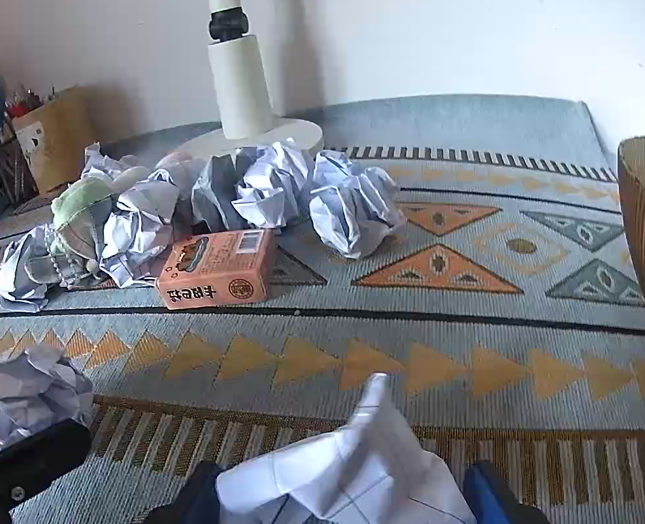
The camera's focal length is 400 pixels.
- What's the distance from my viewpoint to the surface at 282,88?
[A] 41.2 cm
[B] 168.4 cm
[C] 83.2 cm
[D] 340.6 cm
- A
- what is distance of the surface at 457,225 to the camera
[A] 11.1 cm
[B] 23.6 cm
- B
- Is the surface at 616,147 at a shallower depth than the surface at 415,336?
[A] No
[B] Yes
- A
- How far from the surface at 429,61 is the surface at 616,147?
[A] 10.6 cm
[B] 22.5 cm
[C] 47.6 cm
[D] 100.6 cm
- B
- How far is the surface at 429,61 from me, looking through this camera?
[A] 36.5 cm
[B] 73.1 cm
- A
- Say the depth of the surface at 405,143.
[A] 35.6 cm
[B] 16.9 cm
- A
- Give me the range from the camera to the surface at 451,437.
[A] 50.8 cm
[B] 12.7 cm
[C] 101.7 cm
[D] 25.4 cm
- B
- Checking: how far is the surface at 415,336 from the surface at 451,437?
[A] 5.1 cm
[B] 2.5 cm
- A
